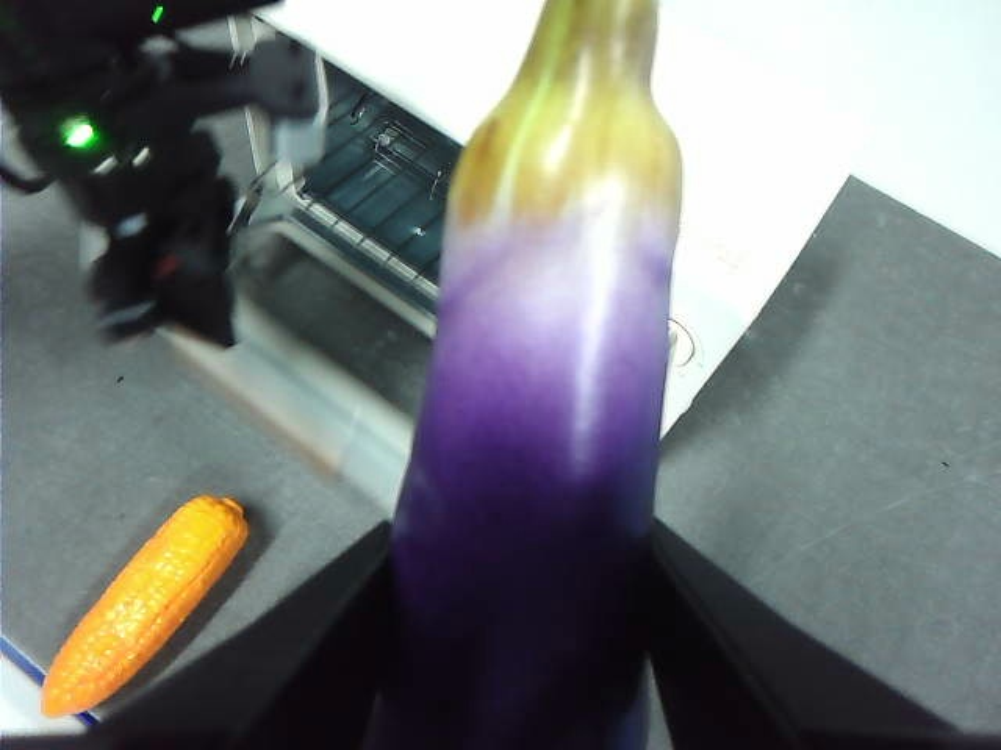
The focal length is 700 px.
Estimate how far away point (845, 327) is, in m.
0.636
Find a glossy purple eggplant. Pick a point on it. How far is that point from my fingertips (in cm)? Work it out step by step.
Where the fingertips would meet: pixel (518, 542), depth ≈ 12.3 cm
Glossy purple eggplant: pixel (549, 453), depth ≈ 9.0 cm
Ahead = object depth − fingertip depth = 9.0 − 12.3 = -3.3 cm
Right of the fingertips ≈ 0.4 cm
Down from the fingertips ≈ -1.9 cm
Total distance = √(ahead² + right² + down²) = √((-3.3)² + 0.4² + (-1.9)²) = 3.8 cm
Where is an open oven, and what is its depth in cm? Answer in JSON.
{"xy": [374, 178], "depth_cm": 58.1}
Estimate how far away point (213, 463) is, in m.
0.471
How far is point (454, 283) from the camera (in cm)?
9.8
